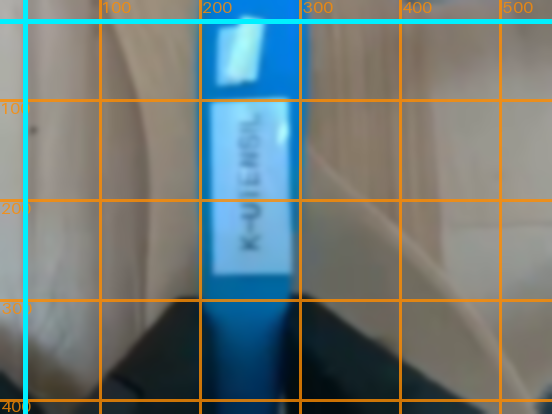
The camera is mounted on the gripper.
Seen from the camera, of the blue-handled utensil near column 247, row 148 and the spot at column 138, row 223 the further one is the spot at column 138, row 223.
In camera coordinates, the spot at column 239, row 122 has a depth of 96 mm.
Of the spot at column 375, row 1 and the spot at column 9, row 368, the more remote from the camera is the spot at column 375, row 1.
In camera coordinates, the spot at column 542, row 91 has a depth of 134 mm.
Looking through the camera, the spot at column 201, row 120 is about 97 mm away.
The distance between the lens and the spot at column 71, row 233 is 115 mm.
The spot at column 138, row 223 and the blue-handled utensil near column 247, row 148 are 32 mm apart.
